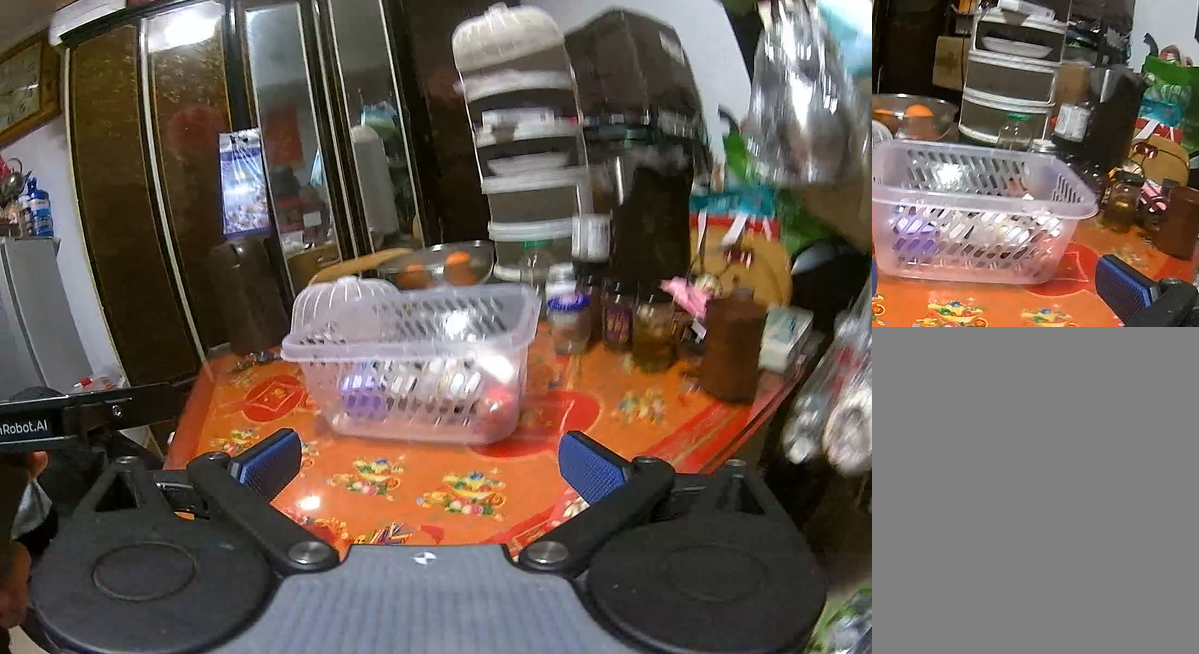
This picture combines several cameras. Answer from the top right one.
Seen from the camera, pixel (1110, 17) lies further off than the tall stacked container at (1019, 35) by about 43.9 cm.
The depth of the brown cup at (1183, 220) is 60.7 cm.
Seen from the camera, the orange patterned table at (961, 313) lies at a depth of 38.7 cm.
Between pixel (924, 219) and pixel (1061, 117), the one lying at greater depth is pixel (1061, 117).
